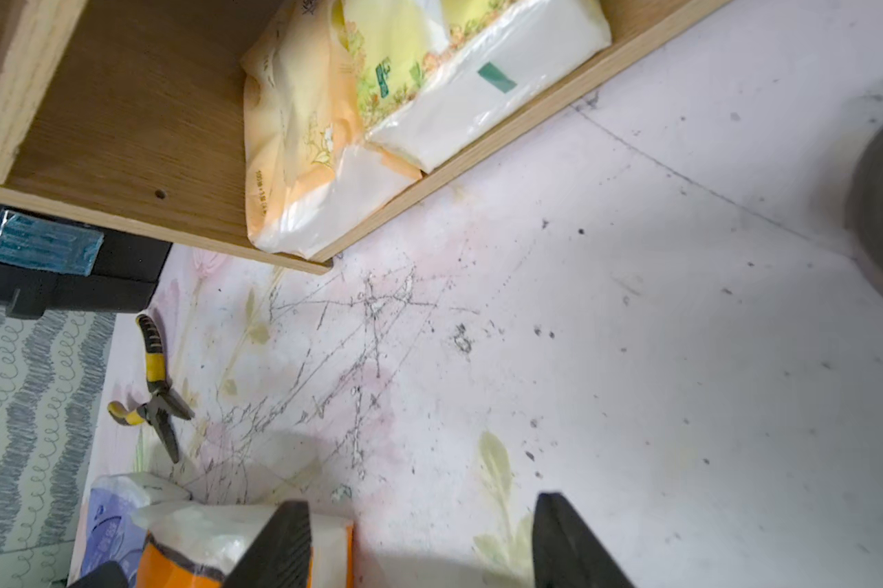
Scanning this photo from top to bottom, which do you reach first, the cream-and-orange plastic-wrapped tissue pack @ (475, 18) or the orange-cream pack @ (200, 536)?
A: the cream-and-orange plastic-wrapped tissue pack
B: the orange-cream pack
Answer: A
If the picture were mirrored vertically, on which side of the orange-cream pack @ (200, 536) would the cream-and-orange plastic-wrapped tissue pack @ (475, 18) show up, left or right?
A: left
B: right
Answer: B
If the true camera distance of the cream-and-orange plastic-wrapped tissue pack @ (475, 18) were mistakenly recorded as the distance of the orange-cream pack @ (200, 536), would the recorded value for the orange-cream pack @ (200, 536) be too high or too low?
A: too low
B: too high
Answer: A
Pulling the orange-cream pack @ (200, 536) to centre it in the picture: is the trailing edge its right or left side?
A: left
B: right
Answer: A
